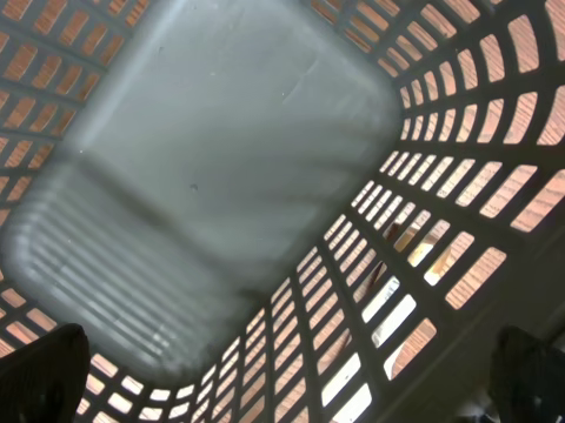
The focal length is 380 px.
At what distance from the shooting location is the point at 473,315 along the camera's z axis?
129 mm

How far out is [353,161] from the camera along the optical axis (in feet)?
1.12

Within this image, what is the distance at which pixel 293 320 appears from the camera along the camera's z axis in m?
0.27

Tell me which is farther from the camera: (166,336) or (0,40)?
(166,336)

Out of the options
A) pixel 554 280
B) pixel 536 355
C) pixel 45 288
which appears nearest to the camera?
pixel 536 355

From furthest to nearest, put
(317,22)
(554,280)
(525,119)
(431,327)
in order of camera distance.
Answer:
(317,22) > (525,119) > (431,327) > (554,280)

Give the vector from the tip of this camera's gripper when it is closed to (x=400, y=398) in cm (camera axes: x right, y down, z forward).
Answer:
(4.2, 3.2, 3.8)

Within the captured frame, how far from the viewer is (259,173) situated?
0.35 m

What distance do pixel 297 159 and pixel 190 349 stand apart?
8.30 inches

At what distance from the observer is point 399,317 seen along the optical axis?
16.7 centimetres

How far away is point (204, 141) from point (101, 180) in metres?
0.10

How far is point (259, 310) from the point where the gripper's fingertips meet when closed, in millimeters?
260

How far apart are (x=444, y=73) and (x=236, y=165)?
0.18 meters

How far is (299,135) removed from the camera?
0.34 metres

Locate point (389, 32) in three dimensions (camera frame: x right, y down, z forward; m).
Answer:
(0.073, -0.123, 0.261)

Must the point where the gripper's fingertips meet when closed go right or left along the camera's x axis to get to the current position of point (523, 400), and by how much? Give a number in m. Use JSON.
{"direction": "right", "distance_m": 0.050}

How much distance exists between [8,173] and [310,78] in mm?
261

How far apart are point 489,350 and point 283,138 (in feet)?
0.90

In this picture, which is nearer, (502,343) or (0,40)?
(502,343)

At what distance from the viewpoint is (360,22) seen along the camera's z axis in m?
0.28

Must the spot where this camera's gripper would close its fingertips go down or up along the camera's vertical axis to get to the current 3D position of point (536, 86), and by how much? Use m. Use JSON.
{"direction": "up", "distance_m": 0.089}

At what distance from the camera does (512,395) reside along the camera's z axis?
0.08m

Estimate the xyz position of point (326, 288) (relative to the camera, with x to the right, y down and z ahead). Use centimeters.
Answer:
(3.0, 5.2, 25.8)

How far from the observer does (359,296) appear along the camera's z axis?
212 mm

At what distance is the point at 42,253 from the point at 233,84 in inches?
9.49

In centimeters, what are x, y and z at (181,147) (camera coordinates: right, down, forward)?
(-9.1, -5.8, 34.5)

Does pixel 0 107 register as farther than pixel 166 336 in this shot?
No
